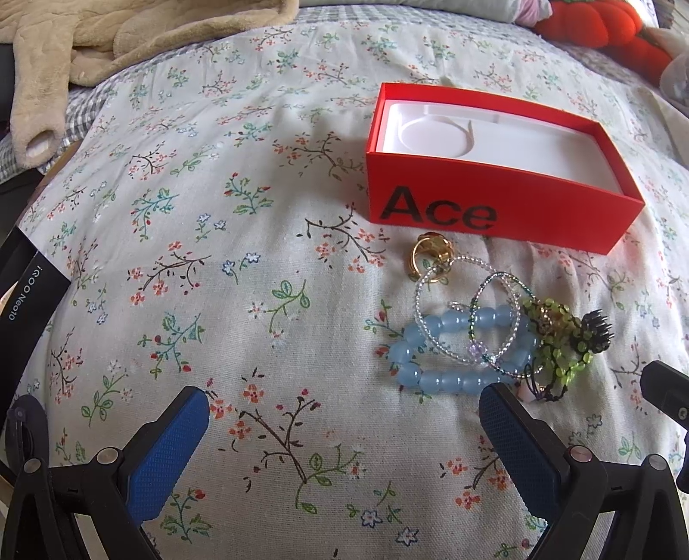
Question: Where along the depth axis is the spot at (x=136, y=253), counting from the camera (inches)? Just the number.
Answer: 8

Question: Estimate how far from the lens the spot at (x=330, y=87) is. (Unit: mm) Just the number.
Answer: 331

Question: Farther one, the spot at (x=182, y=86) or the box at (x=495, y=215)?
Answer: spot at (x=182, y=86)

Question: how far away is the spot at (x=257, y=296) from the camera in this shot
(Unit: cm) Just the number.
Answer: 17

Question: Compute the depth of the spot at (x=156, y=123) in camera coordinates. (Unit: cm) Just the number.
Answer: 31

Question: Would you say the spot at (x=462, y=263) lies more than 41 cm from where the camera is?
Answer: Nope.

